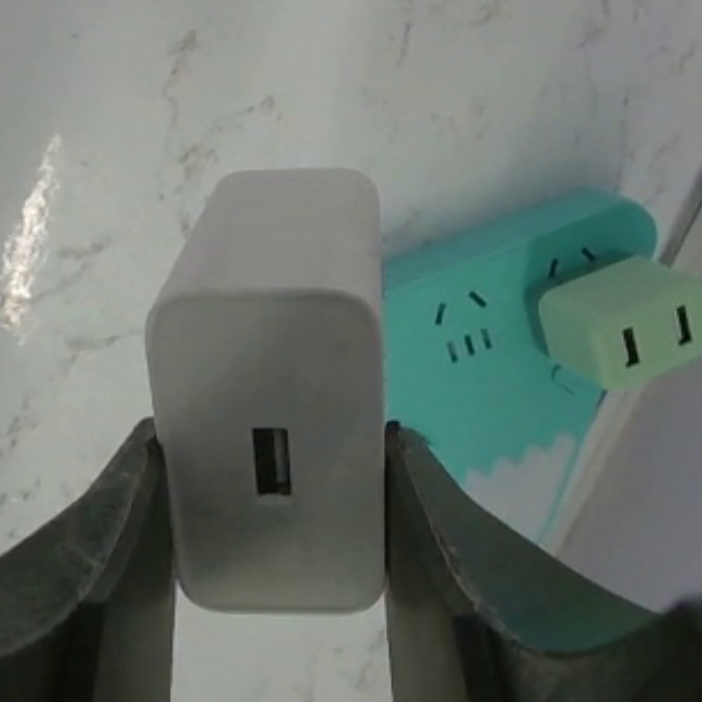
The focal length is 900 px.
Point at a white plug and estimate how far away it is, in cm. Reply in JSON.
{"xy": [265, 316], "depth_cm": 11.4}
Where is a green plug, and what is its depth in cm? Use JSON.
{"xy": [634, 318], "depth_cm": 26.5}
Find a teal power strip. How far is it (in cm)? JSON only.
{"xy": [507, 420], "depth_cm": 31.5}
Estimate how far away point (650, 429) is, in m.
0.40
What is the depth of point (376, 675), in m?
0.42
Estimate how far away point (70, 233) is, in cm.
28.7
